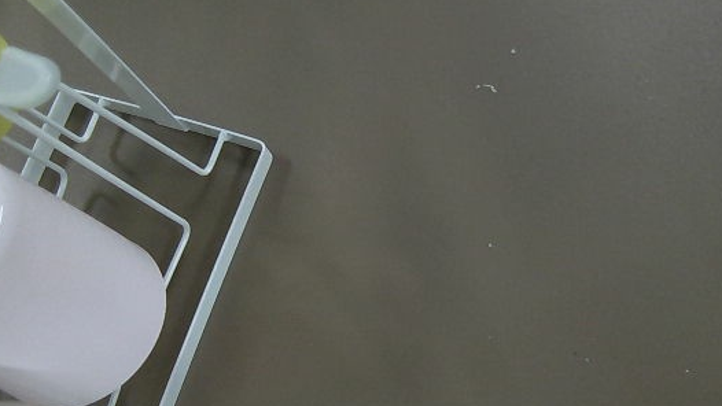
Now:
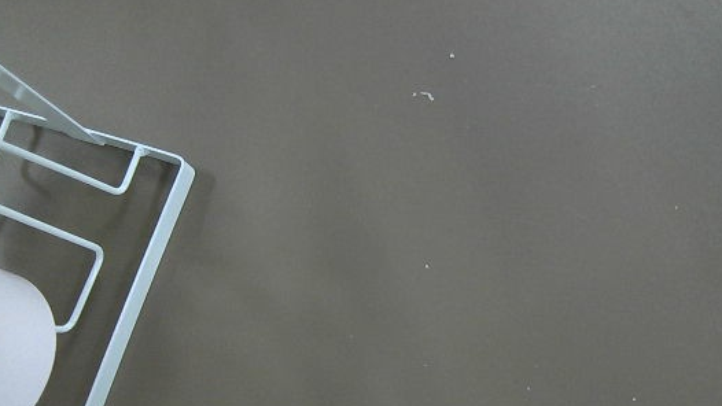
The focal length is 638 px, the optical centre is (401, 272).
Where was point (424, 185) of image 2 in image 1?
[488, 170]
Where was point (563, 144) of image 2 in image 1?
[618, 134]
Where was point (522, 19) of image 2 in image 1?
[579, 18]
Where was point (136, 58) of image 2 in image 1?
[218, 51]
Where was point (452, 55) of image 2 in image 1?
[513, 51]
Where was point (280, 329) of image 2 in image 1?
[353, 302]
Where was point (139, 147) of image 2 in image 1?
[222, 132]
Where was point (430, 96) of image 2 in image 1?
[493, 88]
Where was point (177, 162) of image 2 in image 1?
[258, 146]
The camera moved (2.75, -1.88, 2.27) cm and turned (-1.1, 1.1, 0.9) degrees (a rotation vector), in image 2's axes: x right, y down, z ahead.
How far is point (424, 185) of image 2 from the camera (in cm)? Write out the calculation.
Match in image 1: (488, 170)
Lens distortion: small
Corrected for the turn = (488, 170) rotated by (1.1, -1.1, -0.9) degrees = (474, 156)
Disparity in x = 474 - 424 = 50 px
Pixels from centre = 474 - 401 = 73 px
Depth = (focal length * move right - pixels from centre * move ahead) / disparity = (638 * 2.75 - 73 * 2.27) / 50 = (1754.5 - 165.71) / 50 = 1588.79 / 50 = 31.8 cm
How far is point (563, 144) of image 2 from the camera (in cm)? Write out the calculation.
Match in image 1: (618, 134)
Lens distortion: small
Corrected for the turn = (618, 134) rotated by (1.1, -1.1, -0.9) degrees = (603, 119)
Disparity in x = 603 - 563 = 40 px
Pixels from centre = 603 - 401 = 202 px
Depth = (focal length * move right - pixels from centre * move ahead) / disparity = (638 * 2.75 - 202 * 2.27) / 40 = (1754.5 - 458.54) / 40 = 1295.96 / 40 = 32.4 cm
